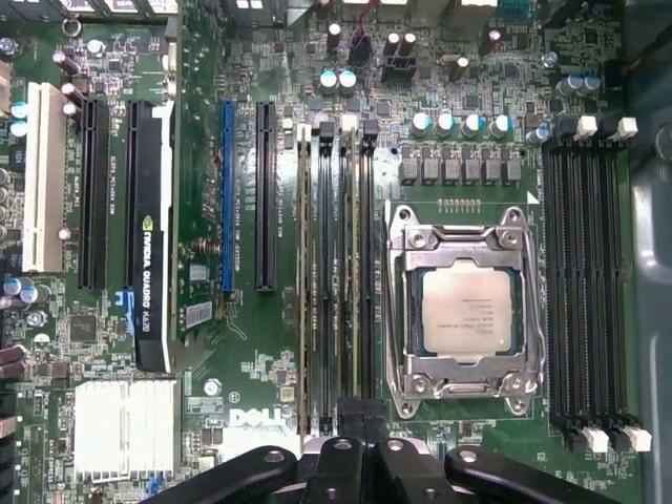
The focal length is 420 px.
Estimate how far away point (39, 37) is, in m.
0.202
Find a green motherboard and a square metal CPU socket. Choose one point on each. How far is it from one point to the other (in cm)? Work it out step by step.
Green motherboard: pixel (273, 347), depth ≈ 20.0 cm
Square metal CPU socket: pixel (467, 315), depth ≈ 19.8 cm
Gap in the image plane ≈ 9.4 cm
Depth gap = 20.0 − 19.8 = 0.2 cm
Straight-line distance = √(gap in the image plane² + depth gap²) = √(9.4² + 0.2²) = 9.4 cm
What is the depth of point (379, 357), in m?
0.201
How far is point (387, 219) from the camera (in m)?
0.204
